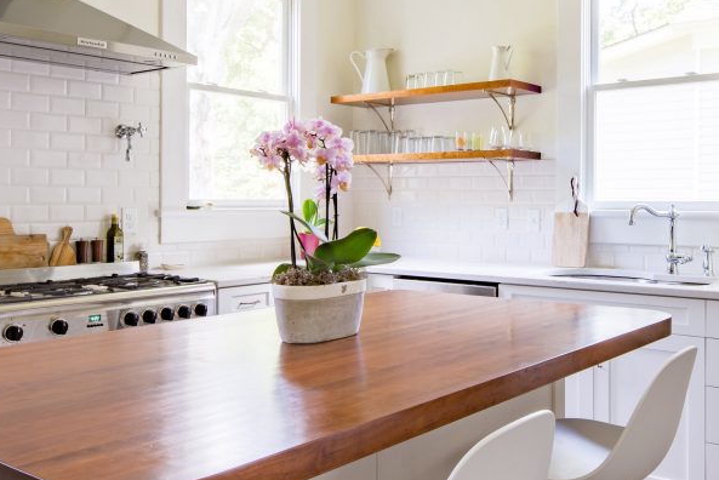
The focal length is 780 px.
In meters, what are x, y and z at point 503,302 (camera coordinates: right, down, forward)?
(0.45, 0.19, 2.36)

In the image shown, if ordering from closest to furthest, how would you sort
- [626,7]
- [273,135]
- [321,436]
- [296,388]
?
[321,436] → [296,388] → [273,135] → [626,7]

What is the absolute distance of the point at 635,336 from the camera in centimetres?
183

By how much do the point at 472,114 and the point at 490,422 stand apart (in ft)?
9.41

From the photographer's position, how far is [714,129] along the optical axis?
359 cm

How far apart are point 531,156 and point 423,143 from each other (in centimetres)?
71

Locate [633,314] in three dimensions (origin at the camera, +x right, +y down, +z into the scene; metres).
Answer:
(0.77, 0.21, 2.10)

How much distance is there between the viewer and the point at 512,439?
1.10 meters

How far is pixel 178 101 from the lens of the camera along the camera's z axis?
4195 mm

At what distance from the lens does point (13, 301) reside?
3008 millimetres

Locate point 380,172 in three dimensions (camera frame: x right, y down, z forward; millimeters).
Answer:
(153, -435, 5008)

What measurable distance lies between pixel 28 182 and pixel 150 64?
0.75 meters

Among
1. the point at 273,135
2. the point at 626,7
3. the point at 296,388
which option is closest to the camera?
the point at 296,388

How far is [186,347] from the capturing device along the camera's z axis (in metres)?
1.78

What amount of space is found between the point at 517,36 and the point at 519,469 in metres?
3.59

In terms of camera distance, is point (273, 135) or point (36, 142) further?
point (36, 142)

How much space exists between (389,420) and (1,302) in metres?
2.23

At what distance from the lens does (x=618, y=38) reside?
3.96 m

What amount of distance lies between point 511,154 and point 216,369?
2.86 metres

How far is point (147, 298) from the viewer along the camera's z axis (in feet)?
11.0

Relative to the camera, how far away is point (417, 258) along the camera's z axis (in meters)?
4.72

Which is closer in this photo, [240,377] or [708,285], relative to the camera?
[240,377]

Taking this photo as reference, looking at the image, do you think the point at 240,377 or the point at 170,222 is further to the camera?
the point at 170,222
